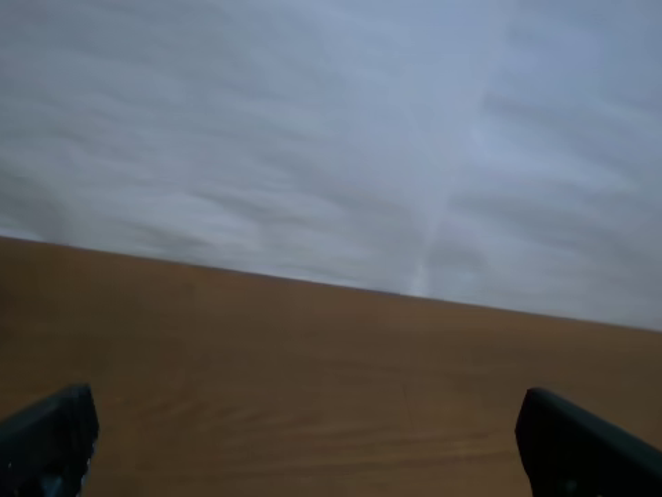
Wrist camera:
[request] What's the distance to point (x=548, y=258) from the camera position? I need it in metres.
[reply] Looks like 0.706 m.
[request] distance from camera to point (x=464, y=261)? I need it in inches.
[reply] 27.4 in, roughly.
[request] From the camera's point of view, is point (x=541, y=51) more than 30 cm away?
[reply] yes
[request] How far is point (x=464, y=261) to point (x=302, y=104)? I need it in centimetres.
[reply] It's about 34.0 cm.
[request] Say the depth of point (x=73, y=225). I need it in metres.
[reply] Depth: 0.605 m.
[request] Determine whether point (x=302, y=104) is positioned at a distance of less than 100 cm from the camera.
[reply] yes
